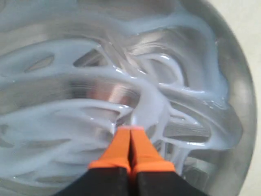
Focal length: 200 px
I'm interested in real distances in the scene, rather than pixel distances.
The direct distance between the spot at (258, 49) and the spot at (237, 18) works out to 33 millimetres.
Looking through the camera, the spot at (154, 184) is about 65 millimetres away.
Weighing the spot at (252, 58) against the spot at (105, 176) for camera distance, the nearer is the spot at (105, 176).
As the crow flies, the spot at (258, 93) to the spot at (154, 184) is 150 millimetres.
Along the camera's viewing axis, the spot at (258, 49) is 162 millimetres out.
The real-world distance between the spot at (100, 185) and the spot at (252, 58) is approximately 157 millimetres.
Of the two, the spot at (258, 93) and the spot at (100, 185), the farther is the spot at (258, 93).
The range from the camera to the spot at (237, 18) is 151 millimetres.
